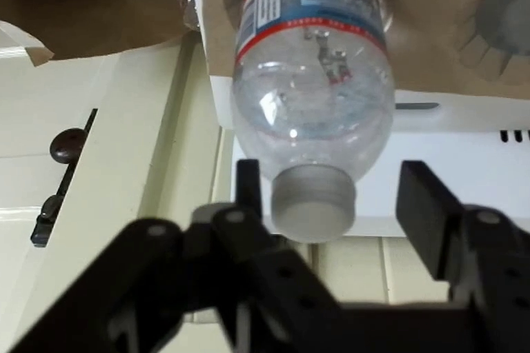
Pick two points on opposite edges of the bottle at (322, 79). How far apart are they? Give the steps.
Physical size ≈ 5.8 cm
Opposite edges: (232, 85), (391, 76)
Size in pixels = √((391 - 232)² + (85 - 76)²) = 159 px
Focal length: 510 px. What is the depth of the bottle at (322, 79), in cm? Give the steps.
Depth = focal length × physical size / size in pixels = 510 × 5.8 / 159 = 18.6 cm
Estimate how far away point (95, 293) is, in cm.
9.6
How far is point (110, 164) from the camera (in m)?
0.551
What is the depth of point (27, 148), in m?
0.775
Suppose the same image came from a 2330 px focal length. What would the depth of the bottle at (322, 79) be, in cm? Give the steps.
Depth = focal length × physical size / size in pixels = 2330 × 5.8 / 159 = 85.0 cm
